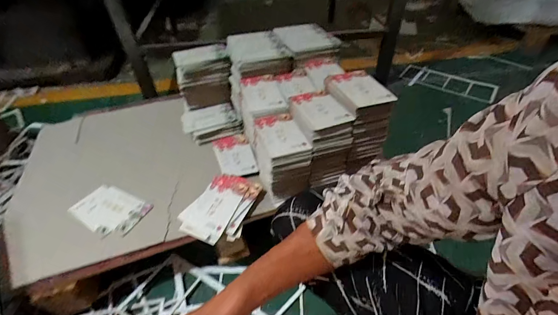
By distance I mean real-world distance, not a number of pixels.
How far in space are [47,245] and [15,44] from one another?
109.5 centimetres

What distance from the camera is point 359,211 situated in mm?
338

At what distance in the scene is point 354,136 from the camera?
59.5 cm

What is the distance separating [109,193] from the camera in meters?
0.689

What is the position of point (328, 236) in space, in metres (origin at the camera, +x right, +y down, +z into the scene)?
(0.059, 0.093, 0.339)

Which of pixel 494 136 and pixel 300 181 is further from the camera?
pixel 300 181

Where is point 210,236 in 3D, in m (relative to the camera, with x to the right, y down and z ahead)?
(-0.140, 0.161, 0.583)

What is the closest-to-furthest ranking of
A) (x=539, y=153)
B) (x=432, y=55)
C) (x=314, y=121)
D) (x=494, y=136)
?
(x=539, y=153)
(x=494, y=136)
(x=314, y=121)
(x=432, y=55)

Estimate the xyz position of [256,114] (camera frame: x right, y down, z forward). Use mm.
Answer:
(-53, -100, 659)

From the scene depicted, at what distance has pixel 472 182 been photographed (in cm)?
24.3

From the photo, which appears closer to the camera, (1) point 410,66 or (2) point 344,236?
(2) point 344,236

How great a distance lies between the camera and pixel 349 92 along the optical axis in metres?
0.582

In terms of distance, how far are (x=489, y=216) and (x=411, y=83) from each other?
47.87 inches

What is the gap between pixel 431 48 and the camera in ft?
5.194

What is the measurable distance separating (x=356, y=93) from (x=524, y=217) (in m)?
0.407

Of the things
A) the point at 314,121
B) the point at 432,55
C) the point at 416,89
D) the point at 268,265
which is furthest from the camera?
the point at 432,55

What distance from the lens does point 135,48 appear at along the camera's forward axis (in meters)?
1.056

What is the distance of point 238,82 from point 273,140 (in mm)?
232

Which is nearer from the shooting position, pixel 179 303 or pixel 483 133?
pixel 483 133

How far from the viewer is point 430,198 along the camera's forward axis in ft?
0.908

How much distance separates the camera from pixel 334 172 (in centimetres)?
63.7

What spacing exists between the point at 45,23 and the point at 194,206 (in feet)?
3.821

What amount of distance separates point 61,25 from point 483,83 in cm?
187.1
